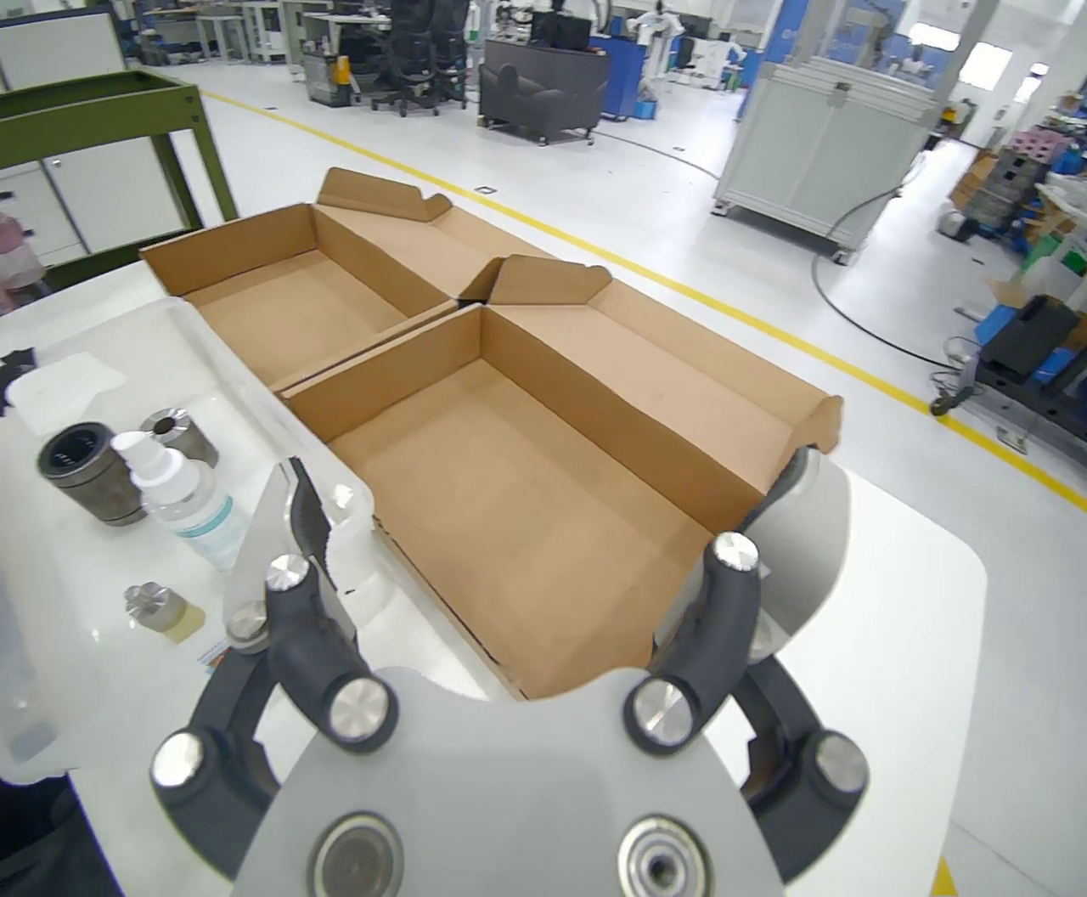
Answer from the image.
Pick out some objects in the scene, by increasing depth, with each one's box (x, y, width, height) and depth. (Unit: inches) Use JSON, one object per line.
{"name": "small silver metal part", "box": [633, 678, 61, 69], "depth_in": 2.2}
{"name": "small silver metal part", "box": [329, 678, 60, 64], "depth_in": 2.2}
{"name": "small silver metal part", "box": [151, 731, 53, 56], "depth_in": 2.4}
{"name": "small silver metal part", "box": [814, 732, 55, 61], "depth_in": 2.5}
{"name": "small silver metal part", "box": [227, 601, 41, 40], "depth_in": 3.2}
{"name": "white spray bottle", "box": [111, 432, 138, 138], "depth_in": 9.0}
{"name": "small silver metal part", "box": [124, 582, 64, 50], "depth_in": 9.5}
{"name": "small silver metal part", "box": [140, 408, 79, 59], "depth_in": 12.3}
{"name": "open cardboard box", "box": [283, 257, 559, 441], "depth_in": 15.4}
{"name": "open cardboard box", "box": [142, 168, 403, 224], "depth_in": 20.5}
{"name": "white machine cabinet", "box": [715, 57, 223, 194], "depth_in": 87.0}
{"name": "black office chair", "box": [431, 0, 38, 109], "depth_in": 132.4}
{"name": "black office chair", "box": [371, 0, 67, 117], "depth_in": 135.8}

